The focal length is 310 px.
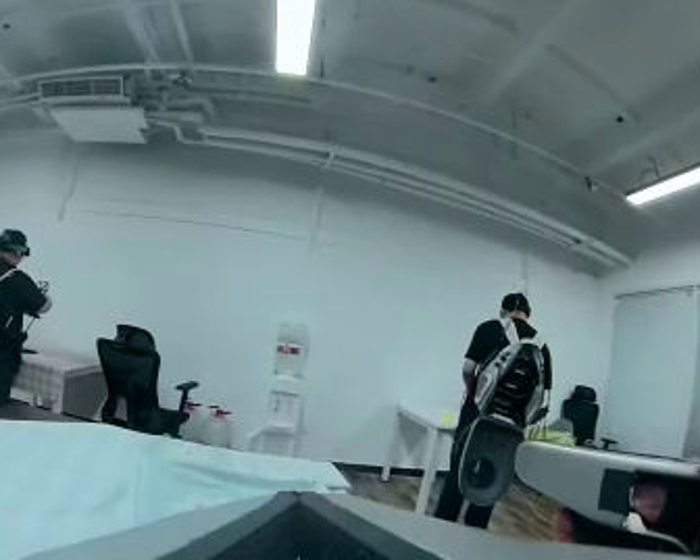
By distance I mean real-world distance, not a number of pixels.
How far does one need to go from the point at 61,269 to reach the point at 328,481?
3147 mm

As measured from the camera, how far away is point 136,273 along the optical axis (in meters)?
2.47

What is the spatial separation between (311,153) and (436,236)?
149.9 centimetres

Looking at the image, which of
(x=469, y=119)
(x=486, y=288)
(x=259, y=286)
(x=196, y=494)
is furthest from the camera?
(x=486, y=288)

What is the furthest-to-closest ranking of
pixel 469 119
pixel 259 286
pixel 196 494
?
pixel 259 286 → pixel 469 119 → pixel 196 494

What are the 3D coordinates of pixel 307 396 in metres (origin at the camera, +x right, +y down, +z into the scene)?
(-0.363, 1.033, 2.637)

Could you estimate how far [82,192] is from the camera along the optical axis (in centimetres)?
247.9

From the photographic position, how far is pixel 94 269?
7.769 feet

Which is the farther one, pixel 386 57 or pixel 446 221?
pixel 446 221

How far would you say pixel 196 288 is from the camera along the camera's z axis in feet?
8.49

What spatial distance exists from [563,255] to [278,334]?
363.2 centimetres

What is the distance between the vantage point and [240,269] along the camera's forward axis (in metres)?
2.72

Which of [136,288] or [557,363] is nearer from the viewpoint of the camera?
[136,288]

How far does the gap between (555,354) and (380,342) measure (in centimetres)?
226.7

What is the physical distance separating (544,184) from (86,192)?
4970 millimetres

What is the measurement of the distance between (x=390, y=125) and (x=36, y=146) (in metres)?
3.81

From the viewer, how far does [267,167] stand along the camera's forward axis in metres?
3.01

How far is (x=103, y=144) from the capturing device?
103.63 inches

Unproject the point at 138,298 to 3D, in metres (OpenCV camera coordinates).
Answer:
(-1.878, 0.112, 2.427)

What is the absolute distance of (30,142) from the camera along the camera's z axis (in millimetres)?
2394

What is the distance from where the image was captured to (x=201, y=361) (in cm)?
245.7

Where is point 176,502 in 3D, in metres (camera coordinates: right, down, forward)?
(-0.366, 0.476, 0.500)
